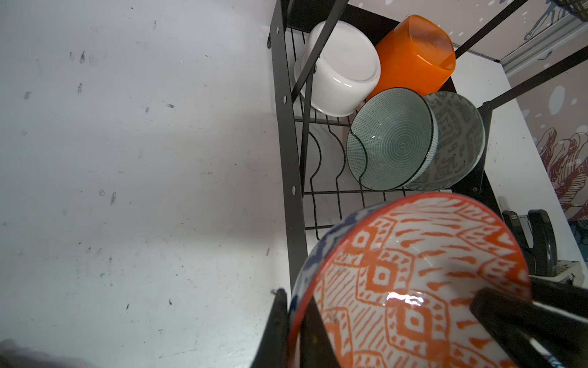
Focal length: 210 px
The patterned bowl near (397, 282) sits 126 mm from the camera.
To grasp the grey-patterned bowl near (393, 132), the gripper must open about 111 mm.
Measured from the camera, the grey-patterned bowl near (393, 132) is 246 mm away.
